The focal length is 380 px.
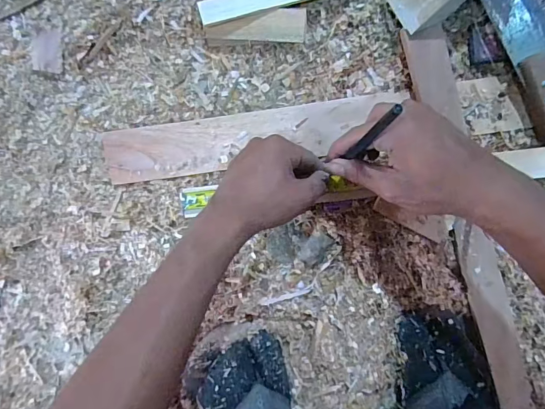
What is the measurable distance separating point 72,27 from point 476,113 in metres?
0.431

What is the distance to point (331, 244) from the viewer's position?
39.8 centimetres

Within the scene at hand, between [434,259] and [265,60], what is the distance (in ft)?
0.909

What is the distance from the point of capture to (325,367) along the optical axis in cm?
41.4

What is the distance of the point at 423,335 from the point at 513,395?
5.07 inches

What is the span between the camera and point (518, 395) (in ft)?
1.390

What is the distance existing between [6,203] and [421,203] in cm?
42.8

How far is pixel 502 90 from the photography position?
1.313ft

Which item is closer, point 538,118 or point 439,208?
point 439,208

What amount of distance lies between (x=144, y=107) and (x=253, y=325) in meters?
0.264

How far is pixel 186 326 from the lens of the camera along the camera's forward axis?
28.3 centimetres

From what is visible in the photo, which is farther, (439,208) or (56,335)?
(56,335)

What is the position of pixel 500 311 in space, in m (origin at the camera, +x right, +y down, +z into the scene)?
(0.248, 0.117, 0.413)

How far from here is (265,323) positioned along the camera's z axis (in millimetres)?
420

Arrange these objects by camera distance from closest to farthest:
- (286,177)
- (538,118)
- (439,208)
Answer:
(439,208) < (286,177) < (538,118)

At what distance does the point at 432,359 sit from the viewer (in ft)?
1.314

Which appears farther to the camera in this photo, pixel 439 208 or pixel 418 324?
pixel 418 324

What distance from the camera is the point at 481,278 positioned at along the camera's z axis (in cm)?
40.8

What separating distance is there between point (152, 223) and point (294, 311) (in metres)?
0.180

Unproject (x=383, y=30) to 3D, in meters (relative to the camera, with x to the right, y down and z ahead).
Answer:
(0.115, -0.181, 0.400)

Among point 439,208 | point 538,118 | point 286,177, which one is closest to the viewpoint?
point 439,208

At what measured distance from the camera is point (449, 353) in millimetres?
410

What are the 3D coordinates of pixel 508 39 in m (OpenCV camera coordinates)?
(0.232, -0.162, 0.379)
